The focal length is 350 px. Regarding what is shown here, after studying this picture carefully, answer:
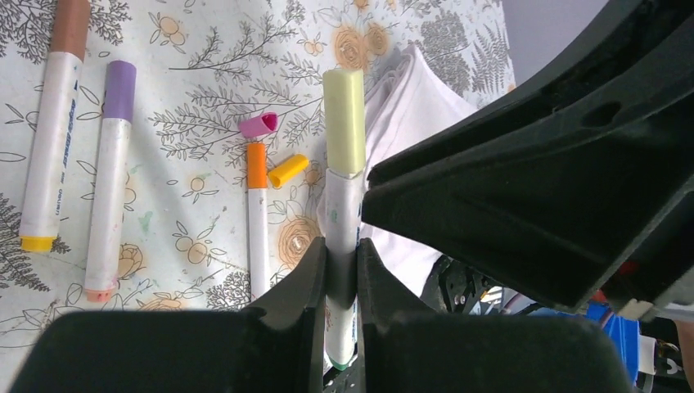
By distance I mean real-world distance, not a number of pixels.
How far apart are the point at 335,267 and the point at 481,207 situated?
54mm

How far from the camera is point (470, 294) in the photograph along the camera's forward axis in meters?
0.430

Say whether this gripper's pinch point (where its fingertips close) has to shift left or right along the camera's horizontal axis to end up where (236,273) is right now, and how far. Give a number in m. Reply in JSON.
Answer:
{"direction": "left", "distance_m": 0.072}

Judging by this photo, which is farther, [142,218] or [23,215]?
[142,218]

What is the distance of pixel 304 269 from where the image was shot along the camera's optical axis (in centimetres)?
10.4

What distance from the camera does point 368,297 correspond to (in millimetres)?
85

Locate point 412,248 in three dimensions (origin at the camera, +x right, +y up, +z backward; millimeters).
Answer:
(58, -45, -324)

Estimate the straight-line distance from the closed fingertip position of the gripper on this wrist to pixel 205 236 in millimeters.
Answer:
111

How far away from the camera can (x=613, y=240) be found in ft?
0.343

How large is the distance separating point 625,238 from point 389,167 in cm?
8.2

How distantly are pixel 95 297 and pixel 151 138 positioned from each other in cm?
8.8

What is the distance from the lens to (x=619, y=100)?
9.0 cm

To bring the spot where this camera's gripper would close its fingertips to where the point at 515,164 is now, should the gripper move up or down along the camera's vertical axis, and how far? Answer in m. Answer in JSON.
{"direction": "up", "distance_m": 0.030}

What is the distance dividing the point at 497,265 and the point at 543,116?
56 mm

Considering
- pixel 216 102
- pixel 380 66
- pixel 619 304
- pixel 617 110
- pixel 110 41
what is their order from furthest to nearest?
pixel 380 66 > pixel 216 102 > pixel 110 41 > pixel 619 304 > pixel 617 110

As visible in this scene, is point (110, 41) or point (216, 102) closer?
point (110, 41)

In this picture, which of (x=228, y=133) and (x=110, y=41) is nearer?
(x=110, y=41)

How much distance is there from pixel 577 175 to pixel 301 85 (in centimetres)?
21.3

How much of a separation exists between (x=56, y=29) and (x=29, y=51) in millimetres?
16

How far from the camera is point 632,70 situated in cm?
9.2

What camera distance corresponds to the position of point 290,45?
264 mm

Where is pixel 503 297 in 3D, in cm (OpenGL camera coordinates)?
(23.2, -14.7, -52.4)

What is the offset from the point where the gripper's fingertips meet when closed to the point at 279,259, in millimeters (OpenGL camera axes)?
(-48, -24, -107)

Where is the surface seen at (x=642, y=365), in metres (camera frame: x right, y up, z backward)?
(0.910, -0.514, -1.078)

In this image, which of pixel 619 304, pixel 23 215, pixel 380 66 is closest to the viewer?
pixel 619 304

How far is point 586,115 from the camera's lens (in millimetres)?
95

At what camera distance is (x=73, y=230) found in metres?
0.172
